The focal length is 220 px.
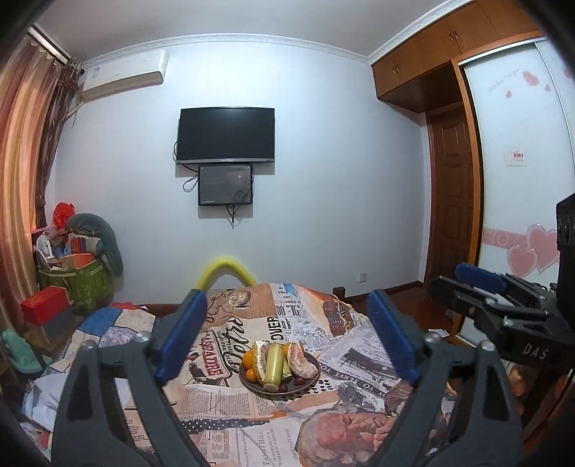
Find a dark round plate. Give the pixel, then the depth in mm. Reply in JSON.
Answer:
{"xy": [313, 377], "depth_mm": 424}

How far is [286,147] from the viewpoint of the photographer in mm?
1665

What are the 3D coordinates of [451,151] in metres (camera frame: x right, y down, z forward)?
(1.658, -0.820, 1.683)

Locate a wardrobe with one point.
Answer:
(521, 180)

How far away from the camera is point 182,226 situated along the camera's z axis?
1.533 meters

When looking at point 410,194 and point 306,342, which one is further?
point 410,194

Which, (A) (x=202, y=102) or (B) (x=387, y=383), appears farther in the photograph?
(A) (x=202, y=102)

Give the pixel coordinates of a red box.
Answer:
(45, 305)

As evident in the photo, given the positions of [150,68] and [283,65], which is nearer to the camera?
[150,68]

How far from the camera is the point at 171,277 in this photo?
5.080 ft

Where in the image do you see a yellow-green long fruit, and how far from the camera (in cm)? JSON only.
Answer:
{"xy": [274, 366], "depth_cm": 41.3}

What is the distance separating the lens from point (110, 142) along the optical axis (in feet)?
4.132

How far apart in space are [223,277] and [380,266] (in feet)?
4.893

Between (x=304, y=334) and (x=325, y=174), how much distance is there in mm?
1411

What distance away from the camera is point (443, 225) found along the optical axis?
75.03 inches

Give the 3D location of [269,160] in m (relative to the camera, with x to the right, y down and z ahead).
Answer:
(-0.141, -0.530, 1.574)

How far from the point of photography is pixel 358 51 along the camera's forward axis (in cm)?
160.6

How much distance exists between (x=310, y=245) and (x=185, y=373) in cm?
150.4

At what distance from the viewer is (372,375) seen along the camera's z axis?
1.413 ft

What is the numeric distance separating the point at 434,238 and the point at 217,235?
2.172m

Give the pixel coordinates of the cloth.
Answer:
(252, 431)

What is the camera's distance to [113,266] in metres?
1.292
